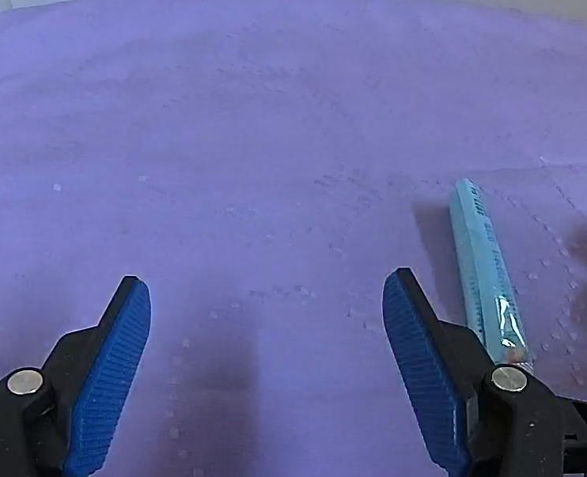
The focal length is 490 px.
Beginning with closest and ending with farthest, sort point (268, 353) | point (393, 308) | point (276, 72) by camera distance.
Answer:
point (393, 308)
point (268, 353)
point (276, 72)

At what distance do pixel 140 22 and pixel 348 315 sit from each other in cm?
23.9

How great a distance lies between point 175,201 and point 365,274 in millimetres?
82

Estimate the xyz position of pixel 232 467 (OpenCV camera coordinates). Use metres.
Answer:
(-0.017, 0.068, 0.132)

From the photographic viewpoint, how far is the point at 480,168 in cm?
21.5

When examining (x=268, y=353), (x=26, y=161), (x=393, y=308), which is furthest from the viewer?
(x=26, y=161)

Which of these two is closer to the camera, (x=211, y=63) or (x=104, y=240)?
(x=104, y=240)

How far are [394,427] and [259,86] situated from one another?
0.597 ft

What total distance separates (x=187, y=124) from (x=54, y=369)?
0.164 meters

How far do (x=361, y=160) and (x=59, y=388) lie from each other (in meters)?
0.167

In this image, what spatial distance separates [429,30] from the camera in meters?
0.294

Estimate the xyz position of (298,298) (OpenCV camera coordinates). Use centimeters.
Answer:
(0.2, 2.1, 17.0)

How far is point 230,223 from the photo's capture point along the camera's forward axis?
18.9cm

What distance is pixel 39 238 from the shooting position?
17.8cm

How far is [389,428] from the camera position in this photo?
0.141 m

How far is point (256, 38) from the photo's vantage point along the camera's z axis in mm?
278

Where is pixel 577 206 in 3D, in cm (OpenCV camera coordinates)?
(13.4, -1.0, 20.0)

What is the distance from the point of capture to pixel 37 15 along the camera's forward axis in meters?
0.291

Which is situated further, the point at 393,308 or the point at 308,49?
the point at 308,49

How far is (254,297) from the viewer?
169 mm

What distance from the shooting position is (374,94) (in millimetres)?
246

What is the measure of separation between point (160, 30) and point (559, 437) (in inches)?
11.79
